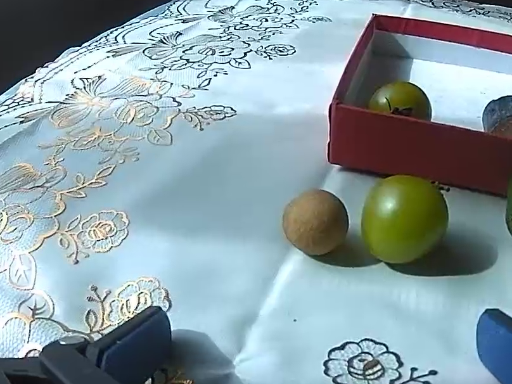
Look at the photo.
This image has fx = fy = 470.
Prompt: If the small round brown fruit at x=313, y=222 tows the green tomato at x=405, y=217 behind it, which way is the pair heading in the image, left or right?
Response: left

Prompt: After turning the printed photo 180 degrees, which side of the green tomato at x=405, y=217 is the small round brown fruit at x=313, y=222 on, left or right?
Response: right

